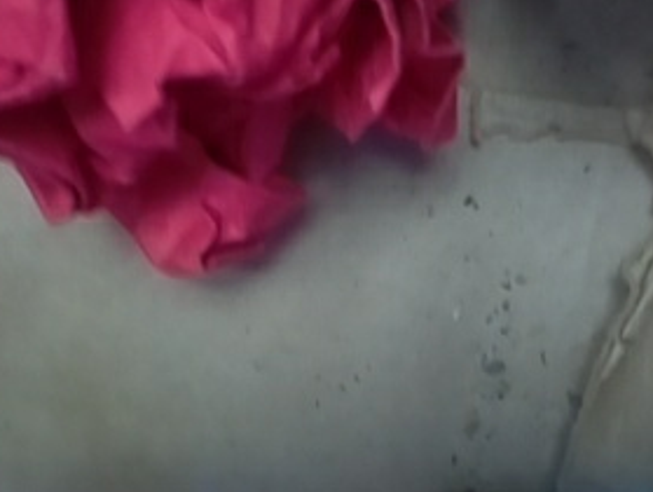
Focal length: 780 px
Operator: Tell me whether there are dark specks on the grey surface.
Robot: Yes, dark specks are scattered on the grey surface.
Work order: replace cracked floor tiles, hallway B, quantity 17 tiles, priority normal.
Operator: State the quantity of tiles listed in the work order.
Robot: 17 tiles
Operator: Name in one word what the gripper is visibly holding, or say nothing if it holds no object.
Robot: Nothing
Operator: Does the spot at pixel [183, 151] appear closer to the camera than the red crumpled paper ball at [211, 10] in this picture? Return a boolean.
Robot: False
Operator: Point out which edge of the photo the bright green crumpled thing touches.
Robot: The crumpled thing is pinkish red, not green, and it touches the top and left edges.
